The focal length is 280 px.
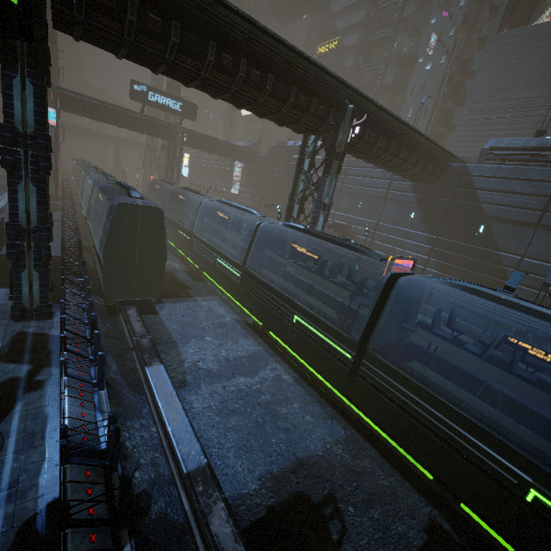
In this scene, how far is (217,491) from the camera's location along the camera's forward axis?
21.2 ft

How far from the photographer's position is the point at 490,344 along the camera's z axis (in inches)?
278

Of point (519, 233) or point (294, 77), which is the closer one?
point (294, 77)

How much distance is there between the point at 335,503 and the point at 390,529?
146 cm

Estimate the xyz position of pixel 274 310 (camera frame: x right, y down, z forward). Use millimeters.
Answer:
(-63, 1701, 13438)

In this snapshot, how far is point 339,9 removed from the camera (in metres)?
44.2

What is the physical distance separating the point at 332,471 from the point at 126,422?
20.7ft

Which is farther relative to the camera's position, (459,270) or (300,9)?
(300,9)

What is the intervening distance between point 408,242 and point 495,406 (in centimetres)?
2006

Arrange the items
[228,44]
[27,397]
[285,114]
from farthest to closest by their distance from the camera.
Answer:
1. [285,114]
2. [228,44]
3. [27,397]

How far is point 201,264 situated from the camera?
20750 mm

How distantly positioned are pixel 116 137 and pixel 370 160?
83.5 meters

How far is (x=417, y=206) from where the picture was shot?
995 inches

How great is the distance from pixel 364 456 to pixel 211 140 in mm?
41707

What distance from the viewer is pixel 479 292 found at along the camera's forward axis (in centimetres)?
769

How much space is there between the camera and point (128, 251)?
503 inches

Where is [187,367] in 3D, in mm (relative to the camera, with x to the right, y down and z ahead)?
(-3676, 3820, 11477)

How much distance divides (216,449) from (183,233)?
18522 mm

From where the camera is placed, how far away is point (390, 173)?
2717cm

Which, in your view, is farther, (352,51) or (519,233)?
(352,51)

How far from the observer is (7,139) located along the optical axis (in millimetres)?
8344

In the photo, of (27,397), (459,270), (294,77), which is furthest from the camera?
(459,270)

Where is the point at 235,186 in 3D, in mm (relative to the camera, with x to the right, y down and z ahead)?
(-7538, -16778, 51875)
